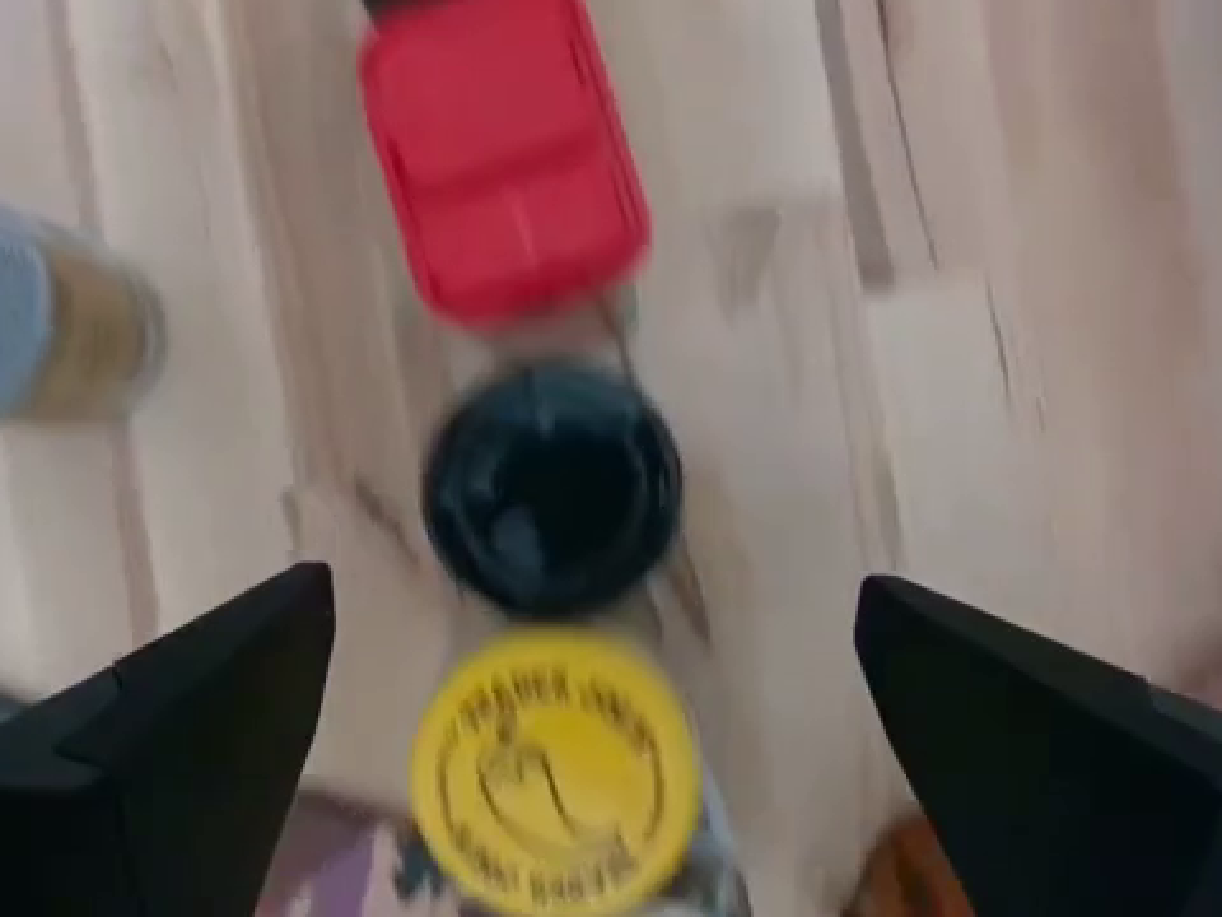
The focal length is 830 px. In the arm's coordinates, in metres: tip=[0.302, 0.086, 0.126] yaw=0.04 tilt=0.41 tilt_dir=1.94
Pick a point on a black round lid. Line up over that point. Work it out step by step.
Black round lid: at (556, 472)
Going straight down, the gripper lands at: (610, 580)
Error right in the picture ~ -0.009 m
Error up in the picture ~ 0.017 m
Picture right, in the arm's axes = (cos(yaw), sin(yaw)) = (cos(0.04), sin(0.04)) = (0.999, 0.040)
Picture up, in the arm's axes = (-sin(yaw), cos(yaw)) = (-0.040, 0.999)
Move = error right * picture right + error up * picture up = -0.009 * (0.999, 0.040) + 0.017 * (-0.040, 0.999) = (-0.010, 0.017) m
Target = tip + move = (0.302, 0.086) + (-0.010, 0.017) = (0.292, 0.103) m
Length of the move = sqrt((-0.010)**2 + 0.017**2) = 0.01972 m
Lined up to begin with (within 0.02 m)? 0.01972 < 0.02, so yes
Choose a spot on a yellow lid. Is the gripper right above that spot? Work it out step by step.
Yellow lid: at (556, 760)
Going straight down, the gripper lands at: (610, 580)
Error right in the picture ~ -0.008 m
Error up in the picture ~ -0.030 m
Picture right, in the arm's axes = (cos(yaw), sin(yaw)) = (cos(0.04), sin(0.04)) = (0.999, 0.040)
Picture up, in the arm's axes = (-sin(yaw), cos(yaw)) = (-0.040, 0.999)
Move = error right * picture right + error up * picture up = -0.008 * (0.999, 0.040) + (-0.030) * (-0.040, 0.999) = (-0.007, -0.030) m
Target = tip + move = (0.302, 0.086) + (-0.007, -0.030) = (0.295, 0.056) m
Length of the move = sqrt((-0.007)**2 + (-0.030)**2) = 0.031 m
Lined up (within 0.02 m)? 0.031 >= 0.02, so no
